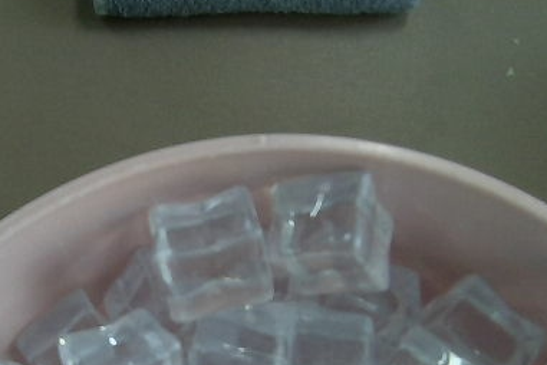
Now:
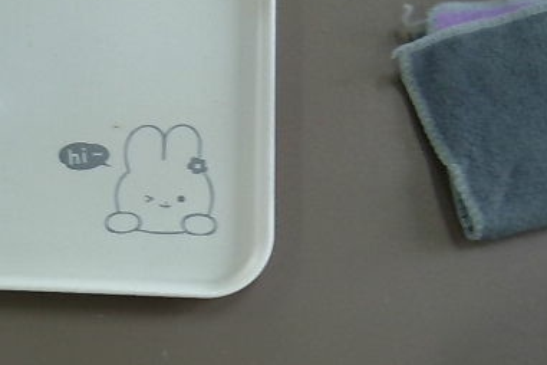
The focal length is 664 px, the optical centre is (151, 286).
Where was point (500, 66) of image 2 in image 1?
out of view
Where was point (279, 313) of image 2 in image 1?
out of view
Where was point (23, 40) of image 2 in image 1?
out of view
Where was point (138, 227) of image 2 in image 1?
out of view
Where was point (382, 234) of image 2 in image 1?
out of view
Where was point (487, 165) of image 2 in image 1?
out of view
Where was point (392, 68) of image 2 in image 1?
out of view
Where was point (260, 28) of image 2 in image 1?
out of view
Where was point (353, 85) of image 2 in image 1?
out of view
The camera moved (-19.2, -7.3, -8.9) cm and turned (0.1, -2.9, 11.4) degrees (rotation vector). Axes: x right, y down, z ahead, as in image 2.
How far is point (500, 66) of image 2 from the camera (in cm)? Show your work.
Same point in image 1: out of view, so can't triangulate
Depth by eye ≈ 34.9 cm
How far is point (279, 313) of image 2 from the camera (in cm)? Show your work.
Same point in image 1: out of view, so can't triangulate
Depth by eye ≈ 34.5 cm
